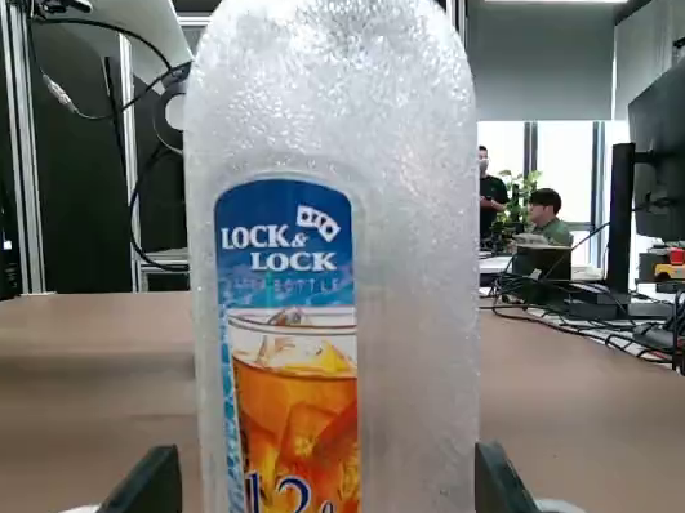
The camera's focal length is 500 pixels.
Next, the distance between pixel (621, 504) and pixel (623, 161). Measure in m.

0.799

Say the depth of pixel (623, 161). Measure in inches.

36.1

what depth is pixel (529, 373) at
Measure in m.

0.553

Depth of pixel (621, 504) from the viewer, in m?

0.282

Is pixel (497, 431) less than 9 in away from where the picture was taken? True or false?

False.

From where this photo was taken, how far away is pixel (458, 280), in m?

0.135

